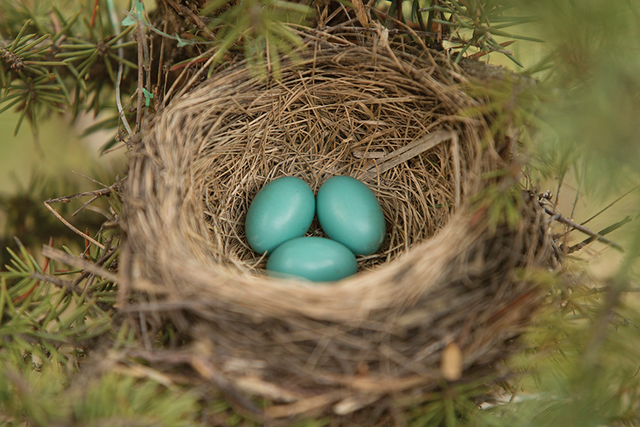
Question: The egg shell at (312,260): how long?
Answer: 3.1 cm, roughly.

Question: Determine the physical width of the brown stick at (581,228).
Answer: About 0.2 cm across.

